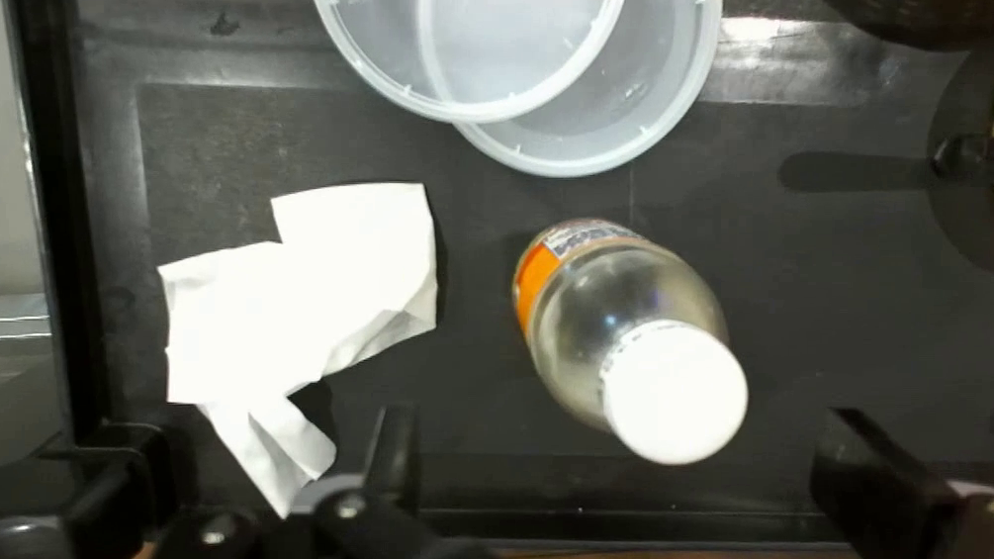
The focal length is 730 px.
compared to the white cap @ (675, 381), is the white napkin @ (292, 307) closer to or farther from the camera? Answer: farther
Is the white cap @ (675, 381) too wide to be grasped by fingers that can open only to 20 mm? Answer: yes
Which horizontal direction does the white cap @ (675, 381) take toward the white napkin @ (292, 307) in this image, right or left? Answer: left
